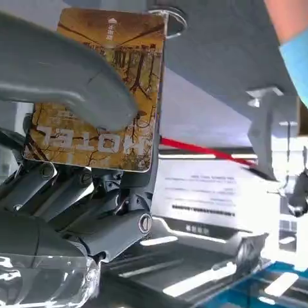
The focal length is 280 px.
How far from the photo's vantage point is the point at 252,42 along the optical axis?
2.248 meters

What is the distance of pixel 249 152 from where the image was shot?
21.672 ft

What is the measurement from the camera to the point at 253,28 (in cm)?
206.8

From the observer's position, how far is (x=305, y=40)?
1.717 feet
